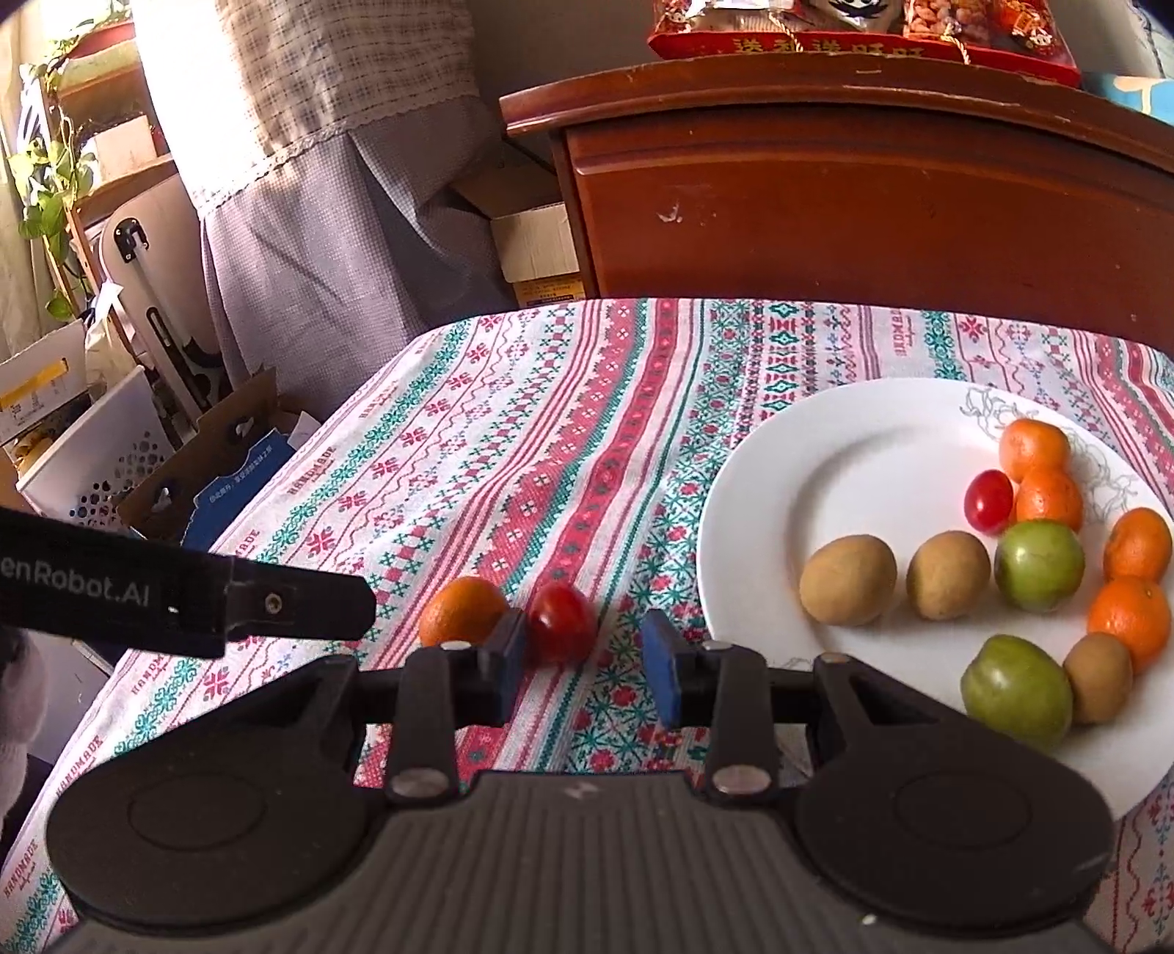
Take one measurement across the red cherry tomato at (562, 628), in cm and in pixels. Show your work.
True size: about 2.8 cm
Opposite edges: (560, 581), (565, 666)
Size in pixels = sqrt((565 - 560)^2 + (666 - 581)^2) = 85 px
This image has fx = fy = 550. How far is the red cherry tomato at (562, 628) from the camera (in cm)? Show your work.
Depth = focal length * true size / size in pixels = 550 * 2.8 / 85 = 18.1 cm
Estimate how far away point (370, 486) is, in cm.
27.2
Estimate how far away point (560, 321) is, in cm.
33.9
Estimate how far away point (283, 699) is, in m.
0.072
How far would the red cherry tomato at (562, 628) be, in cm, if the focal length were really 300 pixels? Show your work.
Depth = focal length * true size / size in pixels = 300 * 2.8 / 85 = 9.9 cm
